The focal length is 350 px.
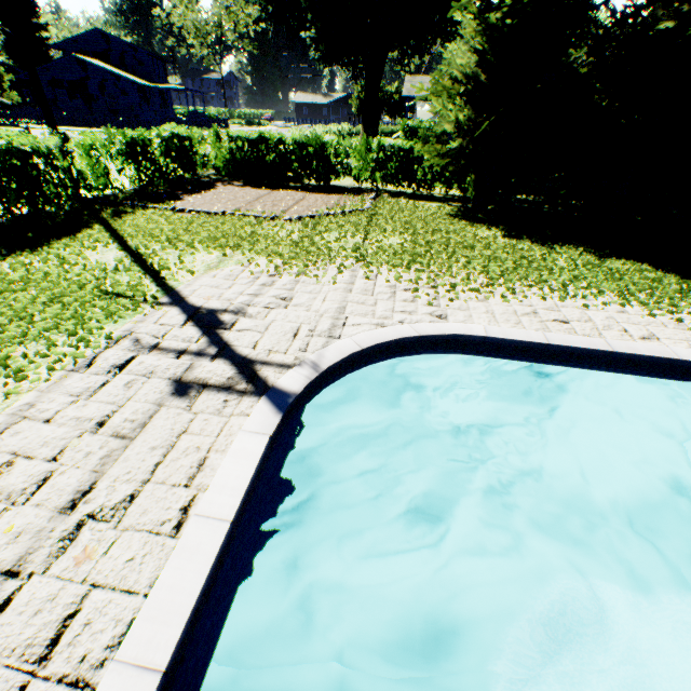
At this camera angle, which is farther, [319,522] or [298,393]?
[319,522]

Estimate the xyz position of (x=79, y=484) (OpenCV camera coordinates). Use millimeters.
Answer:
(-2144, 1118, 2783)

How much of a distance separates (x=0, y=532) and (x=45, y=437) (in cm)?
90

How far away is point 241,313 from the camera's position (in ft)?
17.1

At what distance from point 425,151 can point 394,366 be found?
8974 mm

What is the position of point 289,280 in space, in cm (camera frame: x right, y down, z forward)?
(-102, -119, 632)

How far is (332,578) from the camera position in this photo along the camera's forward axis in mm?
4988

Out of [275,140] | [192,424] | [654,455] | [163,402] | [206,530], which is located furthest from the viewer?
[275,140]

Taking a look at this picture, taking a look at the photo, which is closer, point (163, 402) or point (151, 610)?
point (151, 610)

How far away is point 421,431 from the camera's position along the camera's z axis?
20.0ft

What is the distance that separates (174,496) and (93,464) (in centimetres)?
84

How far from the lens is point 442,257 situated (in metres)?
7.68

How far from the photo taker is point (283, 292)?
19.3ft

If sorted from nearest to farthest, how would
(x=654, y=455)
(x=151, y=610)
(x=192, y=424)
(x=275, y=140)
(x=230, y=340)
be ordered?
(x=151, y=610)
(x=192, y=424)
(x=230, y=340)
(x=654, y=455)
(x=275, y=140)

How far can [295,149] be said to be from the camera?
13648 mm

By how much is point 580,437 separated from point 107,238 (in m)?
10.2

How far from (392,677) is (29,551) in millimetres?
4095

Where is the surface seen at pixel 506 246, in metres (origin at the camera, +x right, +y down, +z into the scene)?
(3.93, -2.41, 8.42)

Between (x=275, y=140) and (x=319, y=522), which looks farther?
(x=275, y=140)

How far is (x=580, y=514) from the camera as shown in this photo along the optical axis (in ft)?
18.8

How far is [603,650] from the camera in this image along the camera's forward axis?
427 centimetres

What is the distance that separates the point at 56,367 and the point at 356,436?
4049 millimetres

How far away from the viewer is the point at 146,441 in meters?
3.17
